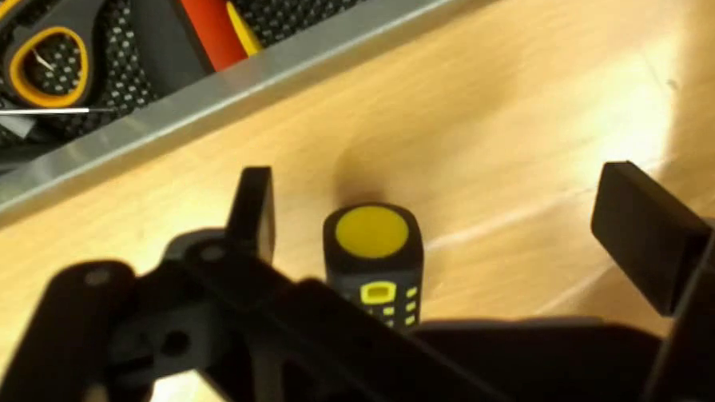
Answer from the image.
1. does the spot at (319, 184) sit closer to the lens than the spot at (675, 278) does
No.
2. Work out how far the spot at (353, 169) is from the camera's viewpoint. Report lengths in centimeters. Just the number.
19.8
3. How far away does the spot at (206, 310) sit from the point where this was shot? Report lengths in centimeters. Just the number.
10.4
